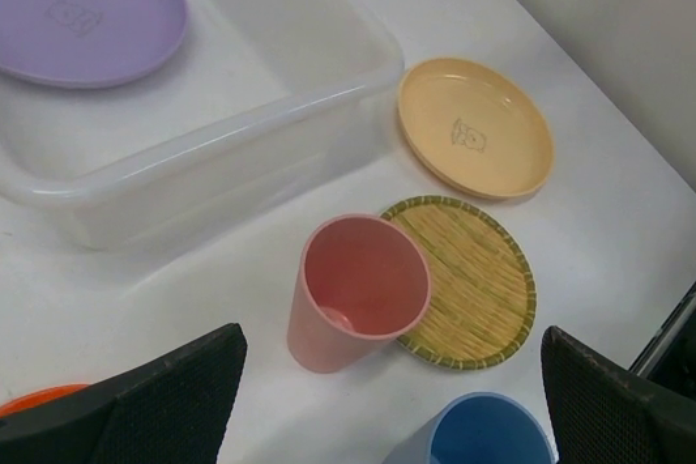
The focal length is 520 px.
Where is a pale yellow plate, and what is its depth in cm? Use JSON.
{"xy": [472, 127], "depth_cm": 60.7}
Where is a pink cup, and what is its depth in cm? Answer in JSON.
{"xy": [362, 292], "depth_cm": 40.0}
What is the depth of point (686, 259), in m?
0.656
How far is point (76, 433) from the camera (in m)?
0.075
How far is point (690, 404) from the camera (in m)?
0.090
